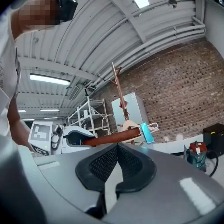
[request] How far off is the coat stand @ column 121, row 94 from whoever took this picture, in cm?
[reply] 57 cm or so.
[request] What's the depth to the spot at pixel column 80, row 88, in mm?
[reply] It's roughly 2416 mm from the lens.
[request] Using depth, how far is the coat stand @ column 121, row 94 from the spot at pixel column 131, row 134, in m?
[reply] My estimate is 0.44 m.
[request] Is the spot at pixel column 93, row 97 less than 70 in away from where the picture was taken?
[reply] No.
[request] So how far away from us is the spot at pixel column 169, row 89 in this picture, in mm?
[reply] Roughly 1043 mm.
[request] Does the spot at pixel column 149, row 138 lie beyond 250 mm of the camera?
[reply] No.
